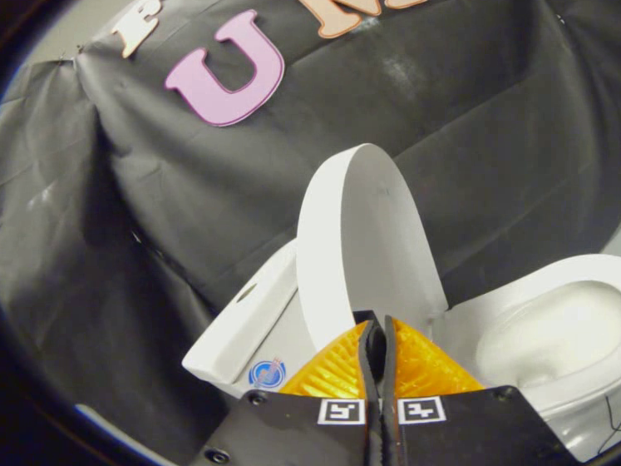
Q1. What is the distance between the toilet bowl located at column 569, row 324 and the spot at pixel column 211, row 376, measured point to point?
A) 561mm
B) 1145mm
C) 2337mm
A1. A

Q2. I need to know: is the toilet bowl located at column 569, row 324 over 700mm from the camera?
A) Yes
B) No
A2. B

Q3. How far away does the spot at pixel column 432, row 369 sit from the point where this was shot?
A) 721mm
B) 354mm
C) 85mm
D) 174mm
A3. C

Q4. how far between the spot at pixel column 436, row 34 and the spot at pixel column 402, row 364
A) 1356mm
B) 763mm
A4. B

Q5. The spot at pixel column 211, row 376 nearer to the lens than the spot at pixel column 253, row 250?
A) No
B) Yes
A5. B

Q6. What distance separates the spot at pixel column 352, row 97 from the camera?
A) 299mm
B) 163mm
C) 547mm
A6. C

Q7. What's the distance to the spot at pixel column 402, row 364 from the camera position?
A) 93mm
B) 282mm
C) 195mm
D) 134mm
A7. A

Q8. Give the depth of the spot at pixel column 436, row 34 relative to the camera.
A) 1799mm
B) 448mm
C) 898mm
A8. B

